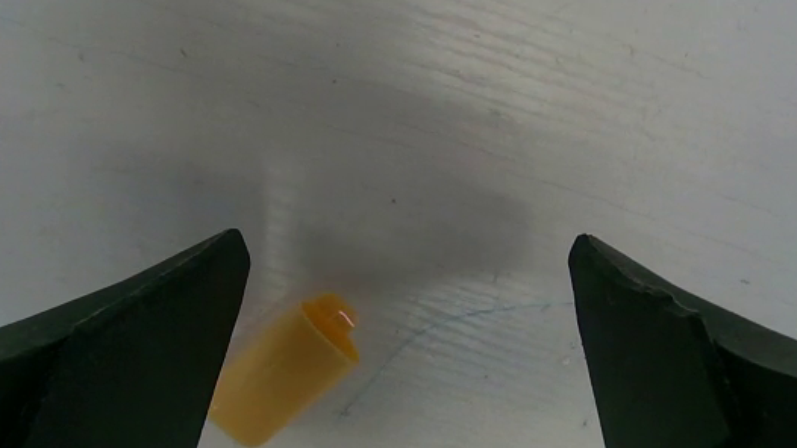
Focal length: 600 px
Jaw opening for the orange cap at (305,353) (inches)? 0.9 inches
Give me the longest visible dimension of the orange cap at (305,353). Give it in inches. 1.9 inches
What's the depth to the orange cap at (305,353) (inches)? 6.2 inches
